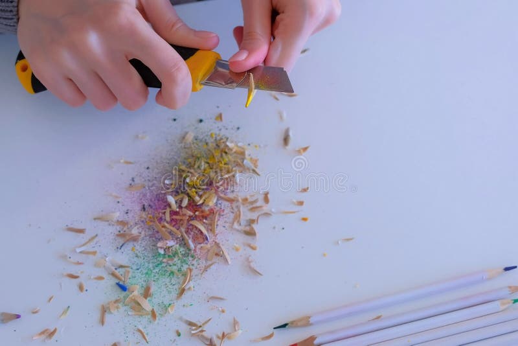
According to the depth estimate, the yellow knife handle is 54.4 centimeters from the camera.
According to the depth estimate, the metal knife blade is 53.3 centimeters from the camera.
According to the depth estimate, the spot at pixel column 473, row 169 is 58.2 centimeters from the camera.
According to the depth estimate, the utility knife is 52.8 centimeters from the camera.
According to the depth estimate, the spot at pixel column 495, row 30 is 62.9 centimeters from the camera.
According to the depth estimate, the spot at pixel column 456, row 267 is 55.3 centimeters from the camera.
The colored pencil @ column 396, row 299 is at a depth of 53.6 centimeters.
